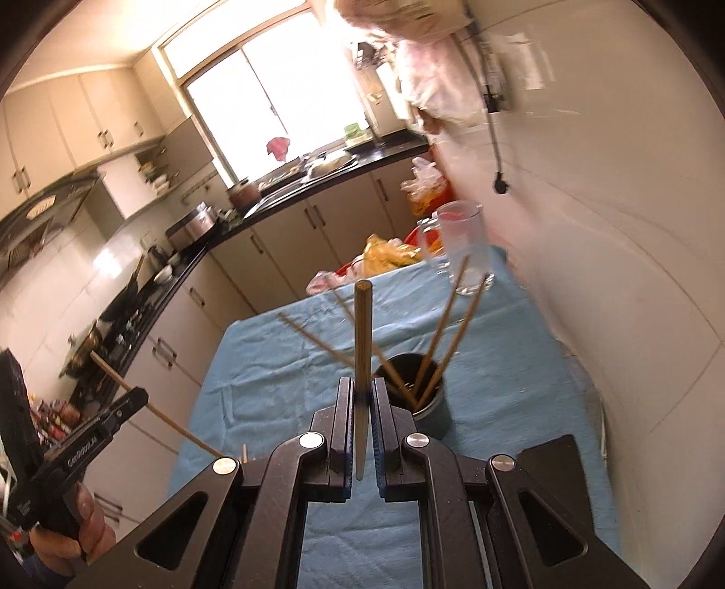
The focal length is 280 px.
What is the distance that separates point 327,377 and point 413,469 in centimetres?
40.5

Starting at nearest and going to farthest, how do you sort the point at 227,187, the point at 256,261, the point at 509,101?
the point at 509,101
the point at 256,261
the point at 227,187

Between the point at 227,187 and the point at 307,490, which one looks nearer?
the point at 307,490

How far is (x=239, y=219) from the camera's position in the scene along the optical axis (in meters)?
1.622

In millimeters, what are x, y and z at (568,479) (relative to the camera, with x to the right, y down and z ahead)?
(231, 181, 195)

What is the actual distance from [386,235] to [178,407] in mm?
1415

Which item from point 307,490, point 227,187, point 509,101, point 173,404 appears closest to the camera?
point 307,490

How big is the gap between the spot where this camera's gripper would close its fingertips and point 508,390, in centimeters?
28.4

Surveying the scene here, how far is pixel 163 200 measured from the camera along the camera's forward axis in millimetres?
1792

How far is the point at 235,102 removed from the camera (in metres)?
1.452

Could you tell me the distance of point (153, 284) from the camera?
56.68 inches

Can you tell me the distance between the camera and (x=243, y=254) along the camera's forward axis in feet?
5.248

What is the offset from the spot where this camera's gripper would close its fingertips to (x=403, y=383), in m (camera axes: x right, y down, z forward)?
(0.053, 0.045, 0.185)

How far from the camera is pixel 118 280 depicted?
4.296 feet

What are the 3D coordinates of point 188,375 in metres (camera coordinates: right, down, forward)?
(-0.836, 0.308, 1.173)

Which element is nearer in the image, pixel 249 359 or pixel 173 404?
pixel 249 359

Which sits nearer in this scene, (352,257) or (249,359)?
(249,359)

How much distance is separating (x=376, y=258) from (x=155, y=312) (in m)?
1.051

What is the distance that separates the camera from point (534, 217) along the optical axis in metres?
0.478

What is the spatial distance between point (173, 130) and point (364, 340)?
2.376m

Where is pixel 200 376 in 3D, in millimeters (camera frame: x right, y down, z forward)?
(-812, 329, 1256)

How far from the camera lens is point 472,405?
32.8cm

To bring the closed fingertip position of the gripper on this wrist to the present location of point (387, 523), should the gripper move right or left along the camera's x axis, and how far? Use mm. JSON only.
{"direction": "right", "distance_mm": 34}

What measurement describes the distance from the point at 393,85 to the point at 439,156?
1.732 feet

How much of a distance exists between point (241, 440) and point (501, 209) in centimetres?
82.6

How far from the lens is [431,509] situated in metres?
0.052

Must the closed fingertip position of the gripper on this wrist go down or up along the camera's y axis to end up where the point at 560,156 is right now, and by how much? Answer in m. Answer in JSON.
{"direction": "up", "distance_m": 0.278}
